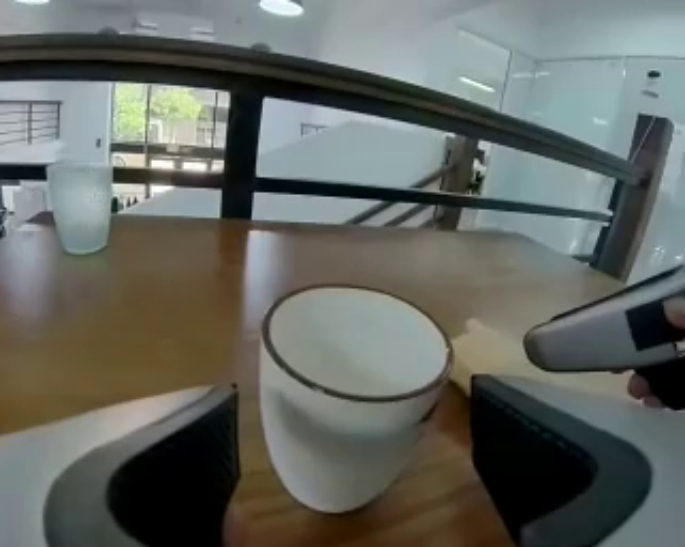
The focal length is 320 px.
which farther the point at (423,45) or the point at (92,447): the point at (423,45)
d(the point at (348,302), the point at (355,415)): 2.3 in
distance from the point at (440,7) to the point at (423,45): 22.8 in
